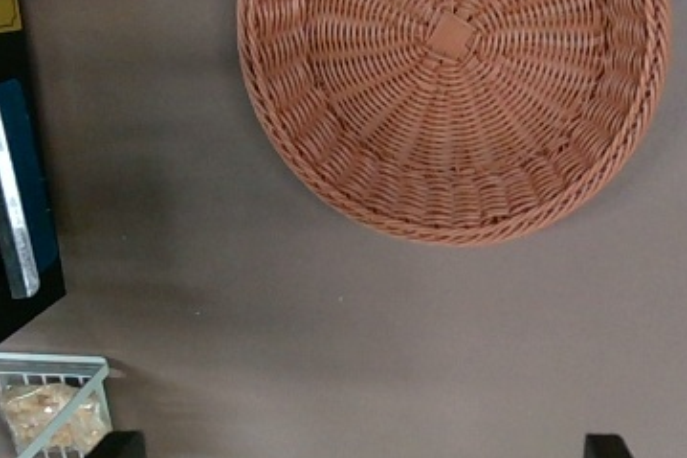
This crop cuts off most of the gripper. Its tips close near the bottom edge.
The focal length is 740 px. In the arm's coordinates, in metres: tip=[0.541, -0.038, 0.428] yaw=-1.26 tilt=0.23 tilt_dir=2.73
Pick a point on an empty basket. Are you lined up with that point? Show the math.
Empty basket: pixel (452, 20)
Going straight down, the gripper lands at: (491, 92)
Gap right in the image ≈ -0.028 m
Gap up in the image ≈ 0.053 m
Image right, in the arm's axes = (cos(yaw), sin(yaw)) = (cos(-1.26), sin(-1.26)) = (0.306, -0.952)
Image up, in the arm's axes = (-sin(yaw), cos(yaw)) = (0.952, 0.306)
Move = gap right × image right + gap up × image up = -0.028 × (0.306, -0.952) + 0.053 × (0.952, 0.306) = (0.042, 0.043) m
Target = tip + move = (0.541, -0.038) + (0.042, 0.043) = (0.583, 0.005) m
Length of the move = √(0.042² + 0.043²) = 0.060 m
Lined up (within 0.02 m)? 0.060 ≥ 0.02, so no
